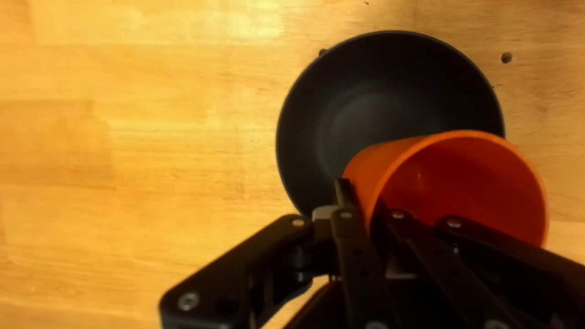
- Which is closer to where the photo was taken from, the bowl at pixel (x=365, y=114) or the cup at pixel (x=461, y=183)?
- The cup
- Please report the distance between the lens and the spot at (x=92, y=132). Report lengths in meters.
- 0.365 meters
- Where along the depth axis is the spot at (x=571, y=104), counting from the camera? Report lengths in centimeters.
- 29.5 centimeters
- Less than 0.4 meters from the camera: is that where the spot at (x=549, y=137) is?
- Yes
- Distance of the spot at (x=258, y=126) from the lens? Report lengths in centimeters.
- 33.8 centimeters
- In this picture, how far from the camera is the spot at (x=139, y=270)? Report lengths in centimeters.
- 38.7 centimeters
